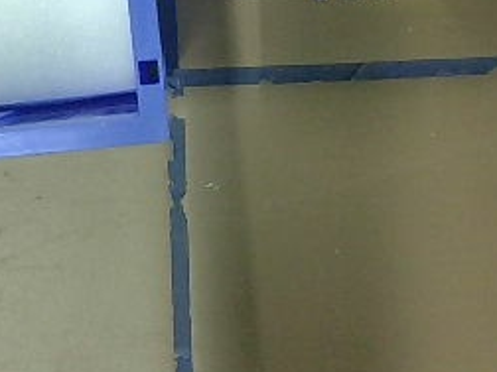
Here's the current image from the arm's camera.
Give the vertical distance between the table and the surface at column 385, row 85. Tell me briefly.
The surface at column 385, row 85 is 0.0 centimetres above the table.
